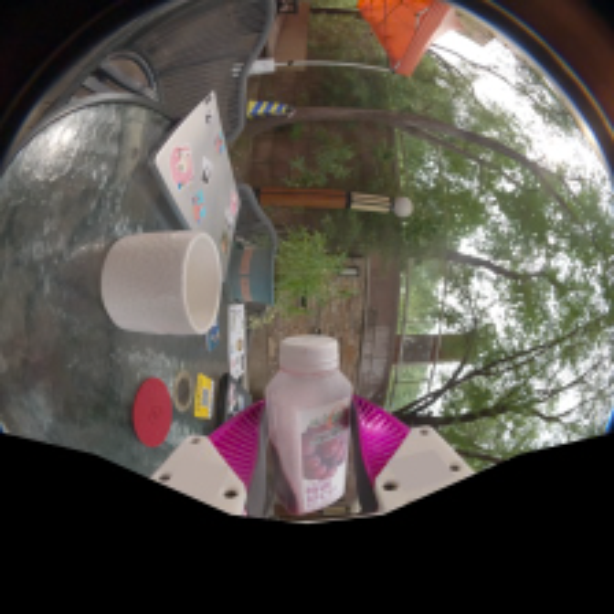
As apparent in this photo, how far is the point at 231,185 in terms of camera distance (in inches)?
17.53

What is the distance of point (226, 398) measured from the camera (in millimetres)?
467

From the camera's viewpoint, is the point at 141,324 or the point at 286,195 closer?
the point at 141,324

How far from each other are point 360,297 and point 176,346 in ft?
10.39

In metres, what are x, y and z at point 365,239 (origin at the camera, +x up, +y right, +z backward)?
(0.786, 0.685, -2.735)

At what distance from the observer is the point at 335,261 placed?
0.58 metres

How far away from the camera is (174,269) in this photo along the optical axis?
148 mm

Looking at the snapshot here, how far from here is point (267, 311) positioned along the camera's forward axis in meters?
0.57

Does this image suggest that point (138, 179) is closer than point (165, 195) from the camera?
Yes

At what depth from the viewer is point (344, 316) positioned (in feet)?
11.02

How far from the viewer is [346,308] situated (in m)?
3.34

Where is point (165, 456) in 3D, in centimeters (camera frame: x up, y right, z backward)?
(-19.8, -18.7, -22.2)

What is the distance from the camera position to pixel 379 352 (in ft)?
11.58

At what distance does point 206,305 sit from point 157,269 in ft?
0.24

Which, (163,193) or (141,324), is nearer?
(141,324)

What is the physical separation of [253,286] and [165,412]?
334 mm

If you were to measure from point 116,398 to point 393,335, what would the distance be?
3.66 m
